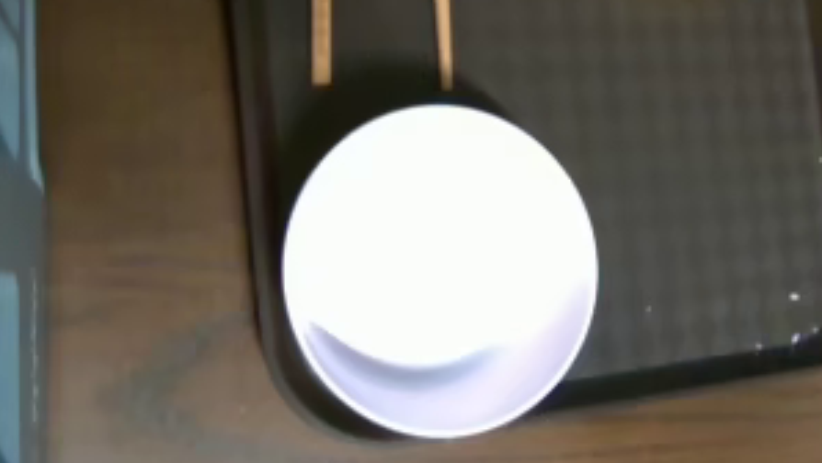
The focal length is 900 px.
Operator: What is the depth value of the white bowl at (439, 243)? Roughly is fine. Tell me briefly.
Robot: Seen from the camera, the white bowl at (439, 243) lies at a depth of 36 cm.
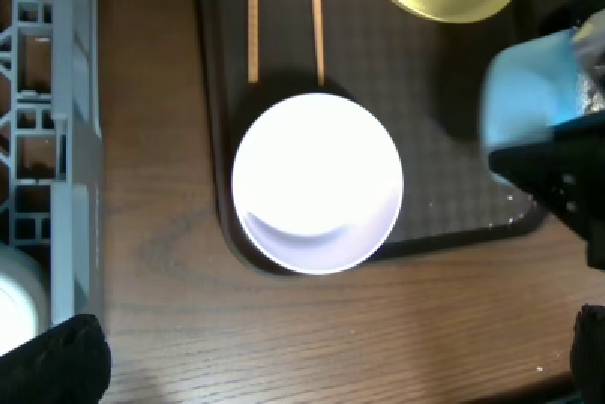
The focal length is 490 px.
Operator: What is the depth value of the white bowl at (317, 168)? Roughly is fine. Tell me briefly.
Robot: Seen from the camera, the white bowl at (317, 168) lies at a depth of 36 cm.
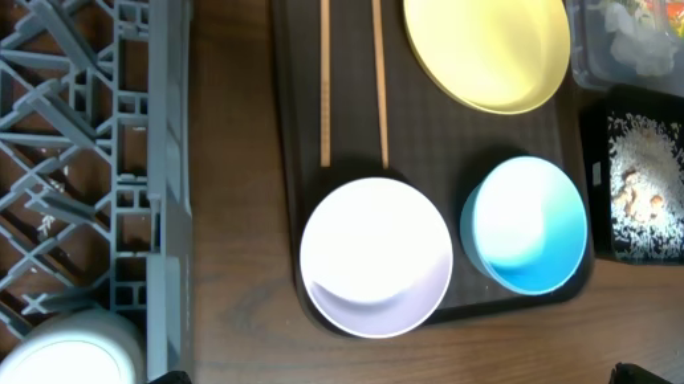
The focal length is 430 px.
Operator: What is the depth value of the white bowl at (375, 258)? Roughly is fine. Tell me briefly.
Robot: Seen from the camera, the white bowl at (375, 258) lies at a depth of 36 cm.
